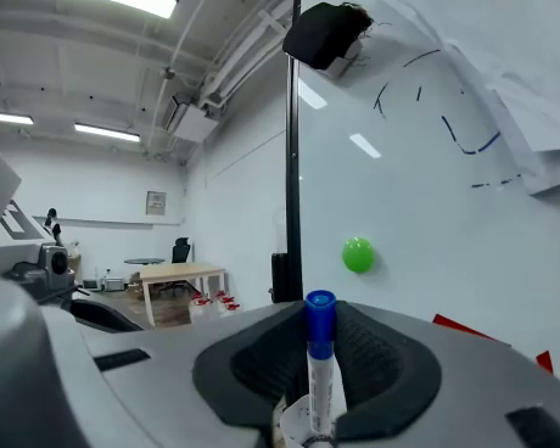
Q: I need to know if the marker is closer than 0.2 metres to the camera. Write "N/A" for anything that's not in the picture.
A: yes
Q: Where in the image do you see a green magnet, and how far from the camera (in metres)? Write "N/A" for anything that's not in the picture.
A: x=359, y=256, 0.136 metres
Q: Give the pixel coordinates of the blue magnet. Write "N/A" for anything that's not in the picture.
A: N/A
